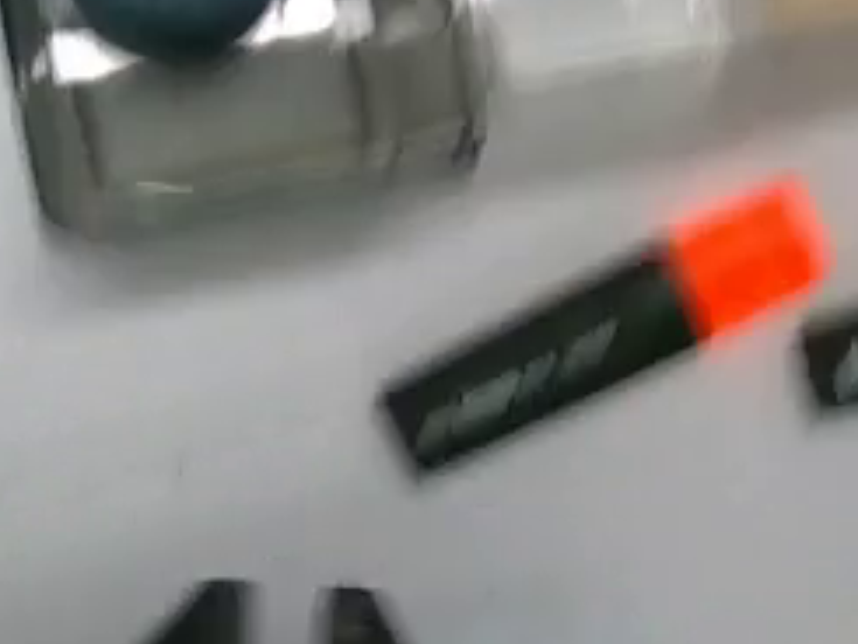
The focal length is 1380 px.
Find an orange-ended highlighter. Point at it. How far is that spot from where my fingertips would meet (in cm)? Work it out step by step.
Where the fingertips would meet: at (284, 616), depth: about 14.9 cm
Orange-ended highlighter: at (730, 264), depth: about 30.4 cm
Forward = object depth - fingertip depth = 30.4 - 14.9 = 15.5 cm
Right of the fingertips: about 9.3 cm
Down from the fingertips: about -6.0 cm
Total distance = sqrt(forward^2 + right^2 + down^2) = sqrt(15.5^2 + 9.3^2 + (-6.0)^2) = 19.0 cm
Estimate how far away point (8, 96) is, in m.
0.29
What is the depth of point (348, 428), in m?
0.31
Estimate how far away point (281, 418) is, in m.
0.31
